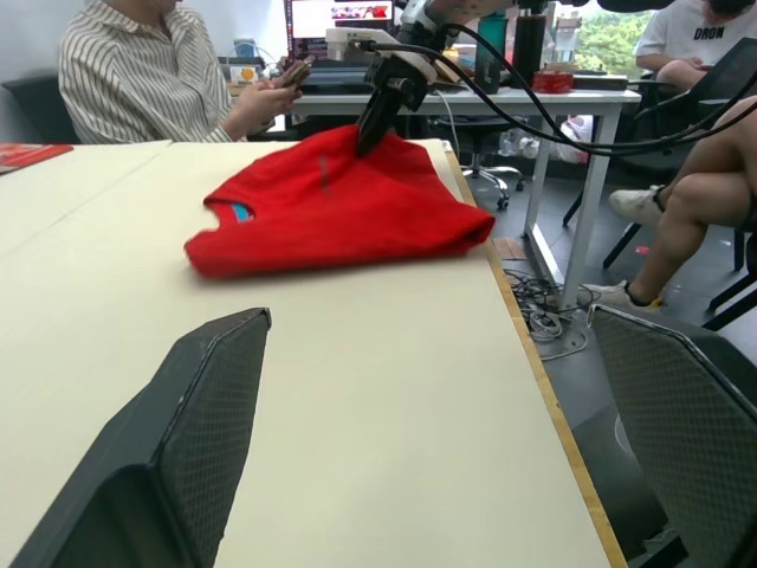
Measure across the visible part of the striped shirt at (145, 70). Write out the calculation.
Actual span ≈ 30.7 cm
Edges: (59, 72), (220, 69)
Span in the image = √((220 - 59)² + (72 - 69)²) = 161 px
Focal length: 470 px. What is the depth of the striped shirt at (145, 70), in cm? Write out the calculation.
Distance = focal length · actual span / span in the image = 470 · 30.7 / 161 = 89.6 cm
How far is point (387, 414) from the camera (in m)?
0.225
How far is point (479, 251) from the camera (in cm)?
37.8
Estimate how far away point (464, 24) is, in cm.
45.7
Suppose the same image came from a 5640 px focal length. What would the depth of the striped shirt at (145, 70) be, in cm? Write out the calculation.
Distance = focal length · actual span / span in the image = 5640 · 30.7 / 161 = 1075.5 cm
